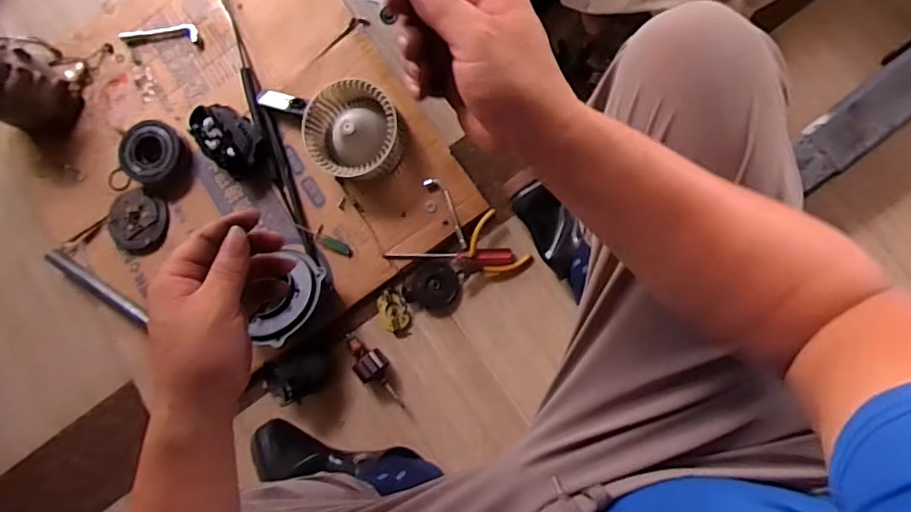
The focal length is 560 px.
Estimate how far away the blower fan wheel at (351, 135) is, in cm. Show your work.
Edges: (351, 78), (351, 179)
Actual size across the view: about 15.3 cm
Apparent size = 179 - 78 = 101 px
Distance from the camera = focal length * actual size / apparent size = 560 * 15.3 / 101 = 84.8 cm
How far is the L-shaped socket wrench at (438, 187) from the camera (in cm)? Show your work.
Edges: (425, 179), (466, 247)
Actual size across the view: about 12.1 cm
Apparent size = sqrt((466 - 425)^2 + (247 - 179)^2) = 79 px
Distance from the camera = focal length * actual size / apparent size = 560 * 12.1 / 79 = 85.8 cm
